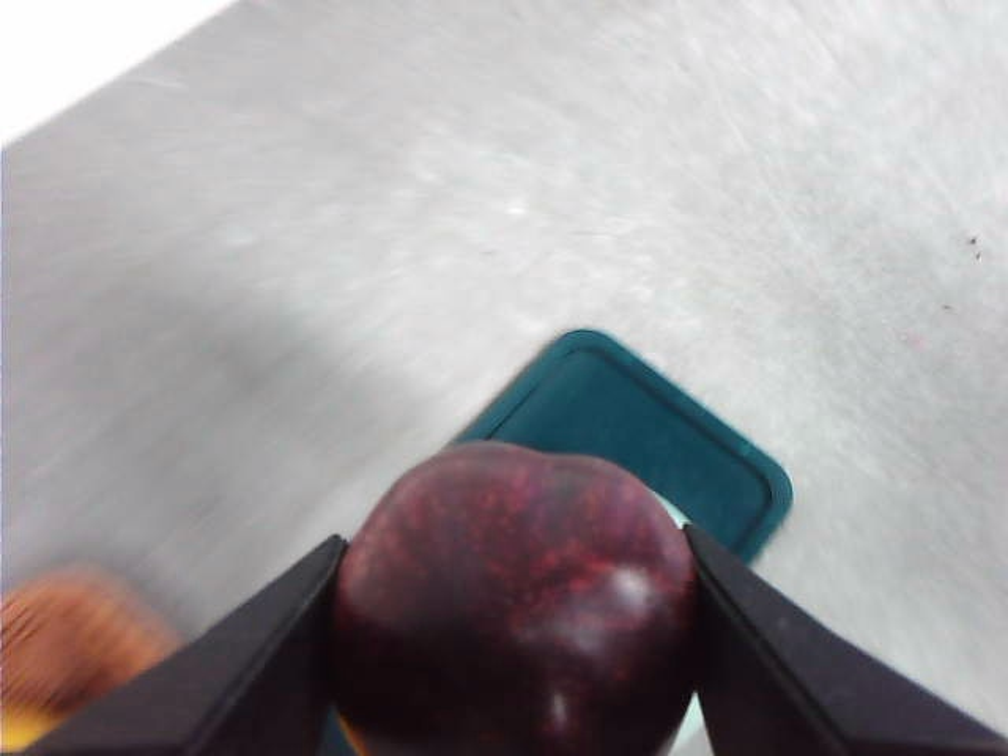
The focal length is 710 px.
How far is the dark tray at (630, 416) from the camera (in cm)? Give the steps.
True size: about 16.7 cm
Opposite edges: (512, 381), (792, 496)
Size in pixels = sqrt((792 - 512)^2 + (496 - 381)^2) = 303 px
Depth = focal length * true size / size in pixels = 710 * 16.7 / 303 = 39.1 cm
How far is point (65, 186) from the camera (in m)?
0.452
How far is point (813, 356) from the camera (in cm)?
43.8
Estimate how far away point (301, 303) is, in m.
0.430
